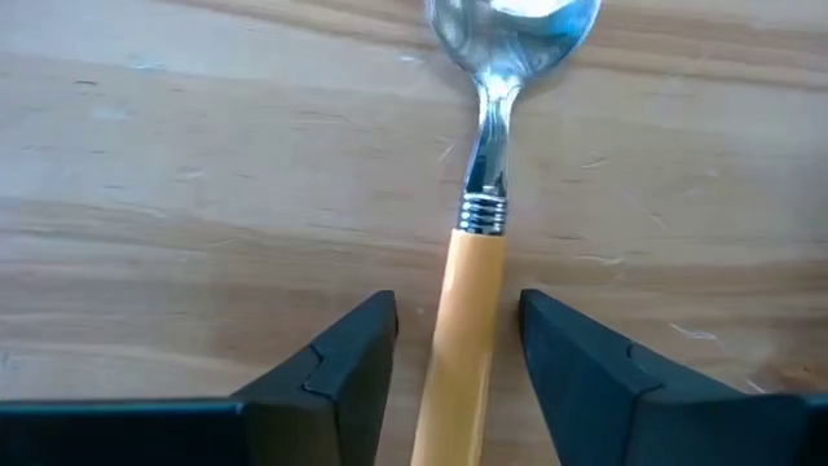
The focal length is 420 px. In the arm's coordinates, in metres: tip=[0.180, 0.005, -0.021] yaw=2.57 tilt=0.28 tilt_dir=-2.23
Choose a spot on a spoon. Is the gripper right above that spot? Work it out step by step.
Spoon: at (481, 206)
Going straight down, the gripper lands at: (459, 305)
Offset right in the picture ≈ 0.005 m
Offset up in the picture ≈ 0.026 m
Picture right, in the arm's axes = (cos(yaw), sin(yaw)) = (cos(2.57), sin(2.57)) = (-0.841, 0.541)
Picture up, in the arm's axes = (-sin(yaw), cos(yaw)) = (-0.541, -0.841)
Move = offset right × picture right + offset up × picture up = 0.005 × (-0.841, 0.541) + 0.026 × (-0.541, -0.841) = (-0.018, -0.019) m
Goal = tip + move = (0.180, 0.005) + (-0.018, -0.019) = (0.162, -0.014) m
Length of the move = √((-0.018)² + (-0.019)²) = 0.026 m
Lined up (within 0.02 m)? 0.026 ≥ 0.02, so no
